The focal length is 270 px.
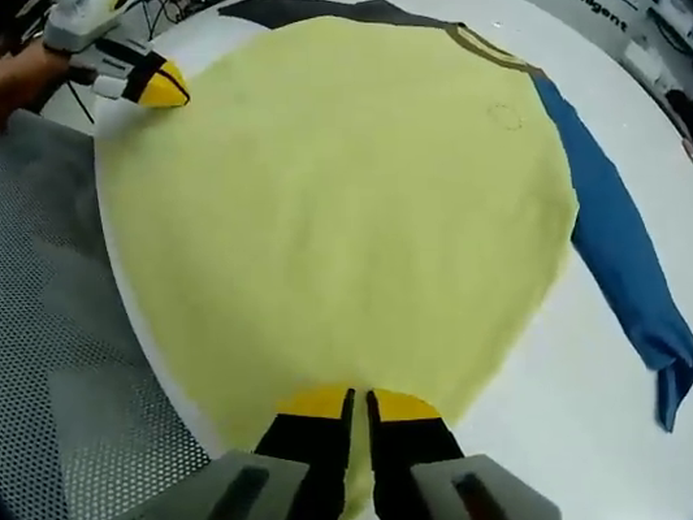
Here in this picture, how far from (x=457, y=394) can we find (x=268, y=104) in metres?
0.227

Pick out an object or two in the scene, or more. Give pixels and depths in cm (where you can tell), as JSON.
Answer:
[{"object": "white round table", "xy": [596, 446]}, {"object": "olive collar", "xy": [492, 50], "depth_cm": 21.5}]

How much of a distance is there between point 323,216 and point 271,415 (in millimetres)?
106

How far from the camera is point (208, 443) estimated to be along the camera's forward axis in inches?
4.17

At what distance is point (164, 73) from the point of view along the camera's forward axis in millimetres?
164

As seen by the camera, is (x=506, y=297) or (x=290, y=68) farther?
(x=290, y=68)

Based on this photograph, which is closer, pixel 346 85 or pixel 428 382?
pixel 428 382

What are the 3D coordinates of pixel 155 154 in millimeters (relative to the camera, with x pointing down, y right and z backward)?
(-87, -157, -173)

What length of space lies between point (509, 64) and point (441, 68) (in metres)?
0.100

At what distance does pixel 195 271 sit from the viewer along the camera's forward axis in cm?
13.8

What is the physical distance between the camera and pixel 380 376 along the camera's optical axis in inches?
4.65

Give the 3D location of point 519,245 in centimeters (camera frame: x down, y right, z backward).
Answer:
(-0.9, 10.2, -13.9)

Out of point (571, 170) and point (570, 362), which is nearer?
point (570, 362)

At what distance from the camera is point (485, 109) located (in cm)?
17.7

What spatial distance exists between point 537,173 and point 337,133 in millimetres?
146

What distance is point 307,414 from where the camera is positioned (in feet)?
0.272

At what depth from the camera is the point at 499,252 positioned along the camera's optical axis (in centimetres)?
13.7

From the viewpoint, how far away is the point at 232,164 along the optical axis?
0.162 meters
